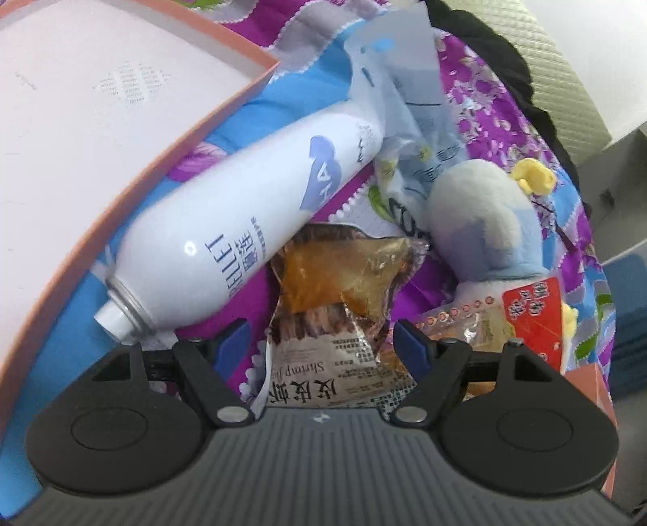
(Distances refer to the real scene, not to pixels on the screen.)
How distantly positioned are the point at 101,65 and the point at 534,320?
37.9 centimetres

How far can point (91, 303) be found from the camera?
11.8 cm

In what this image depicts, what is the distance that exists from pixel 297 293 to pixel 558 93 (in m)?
1.818

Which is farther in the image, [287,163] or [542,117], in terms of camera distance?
[542,117]

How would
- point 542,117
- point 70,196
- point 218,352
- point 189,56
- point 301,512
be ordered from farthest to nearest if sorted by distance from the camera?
point 542,117
point 189,56
point 70,196
point 218,352
point 301,512

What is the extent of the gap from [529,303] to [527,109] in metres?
0.556

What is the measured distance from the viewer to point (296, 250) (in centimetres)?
17.3

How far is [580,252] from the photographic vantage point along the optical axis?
0.419m

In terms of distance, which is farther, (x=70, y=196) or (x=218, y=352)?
(x=70, y=196)

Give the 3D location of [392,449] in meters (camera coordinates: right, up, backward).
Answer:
(0.013, -0.038, -0.048)

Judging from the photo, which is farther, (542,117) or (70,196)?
(542,117)

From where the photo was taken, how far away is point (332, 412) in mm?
61

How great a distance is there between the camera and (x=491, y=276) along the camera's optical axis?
0.202 meters

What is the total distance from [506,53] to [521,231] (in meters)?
0.681

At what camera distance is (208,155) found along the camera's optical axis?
187 millimetres

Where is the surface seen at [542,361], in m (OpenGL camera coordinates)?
(0.069, -0.034, -0.072)

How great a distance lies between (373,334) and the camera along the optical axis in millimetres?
140

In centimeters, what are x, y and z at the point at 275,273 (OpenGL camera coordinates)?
(-2.8, -1.1, -17.7)

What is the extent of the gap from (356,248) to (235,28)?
32.2cm

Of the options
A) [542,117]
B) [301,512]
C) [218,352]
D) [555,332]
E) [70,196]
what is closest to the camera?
[301,512]

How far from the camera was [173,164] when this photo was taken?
0.534 ft

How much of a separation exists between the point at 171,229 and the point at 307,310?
0.076 meters

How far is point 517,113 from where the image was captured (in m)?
0.344
